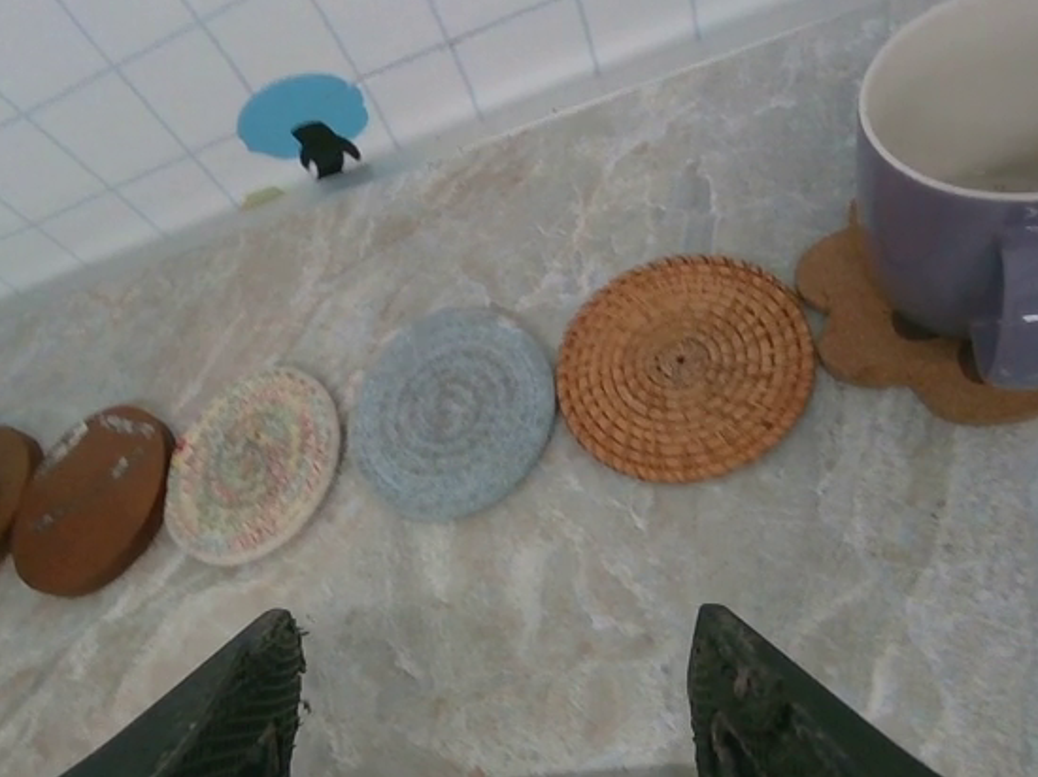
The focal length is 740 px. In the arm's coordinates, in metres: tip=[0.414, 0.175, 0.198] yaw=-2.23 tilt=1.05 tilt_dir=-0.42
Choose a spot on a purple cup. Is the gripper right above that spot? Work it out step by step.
Purple cup: at (972, 172)
Spot straight below the gripper: (714, 757)
Error right in the image ≈ 0.134 m
Error up in the image ≈ 0.200 m
Image right, in the arm's axes = (cos(yaw), sin(yaw)) = (cos(-2.23), sin(-2.23)) = (-0.612, -0.790)
Image up, in the arm's axes = (-sin(yaw), cos(yaw)) = (0.790, -0.612)
Move = error right × image right + error up × image up = 0.134 × (-0.612, -0.790) + 0.200 × (0.790, -0.612) = (0.076, -0.228) m
Target = tip + move = (0.414, 0.175) + (0.076, -0.228) = (0.490, -0.053) m
Length of the move = √(0.076² + (-0.228)²) = 0.240 m
Lined up (within 0.02 m)? 0.240 ≥ 0.02, so no
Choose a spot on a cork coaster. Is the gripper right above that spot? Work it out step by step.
Cork coaster: at (869, 312)
Spot straight below the gripper: (714, 757)
Error right in the image ≈ 0.084 m
Error up in the image ≈ 0.153 m
Image right, in the arm's axes = (cos(yaw), sin(yaw)) = (cos(-2.23), sin(-2.23)) = (-0.612, -0.790)
Image up, in the arm's axes = (-sin(yaw), cos(yaw)) = (0.790, -0.612)
Move = error right × image right + error up × image up = 0.084 × (-0.612, -0.790) + 0.153 × (0.790, -0.612) = (0.069, -0.160) m
Target = tip + move = (0.414, 0.175) + (0.069, -0.160) = (0.483, 0.015) m
Length of the move = √(0.069² + (-0.160)²) = 0.174 m
Lined up (within 0.02 m)? 0.174 ≥ 0.02, so no
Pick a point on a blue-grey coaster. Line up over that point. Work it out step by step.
Blue-grey coaster: at (457, 412)
Spot straight below the gripper: (714, 757)
Error right in the image ≈ -0.092 m
Error up in the image ≈ 0.146 m
Image right, in the arm's axes = (cos(yaw), sin(yaw)) = (cos(-2.23), sin(-2.23)) = (-0.612, -0.790)
Image up, in the arm's axes = (-sin(yaw), cos(yaw)) = (0.790, -0.612)
Move = error right × image right + error up × image up = -0.092 × (-0.612, -0.790) + 0.146 × (0.790, -0.612) = (0.172, -0.017) m
Target = tip + move = (0.414, 0.175) + (0.172, -0.017) = (0.586, 0.158) m
Length of the move = √(0.172² + (-0.017)²) = 0.173 m
Lined up before moving (within 0.02 m)? 0.173 ≥ 0.02, so no
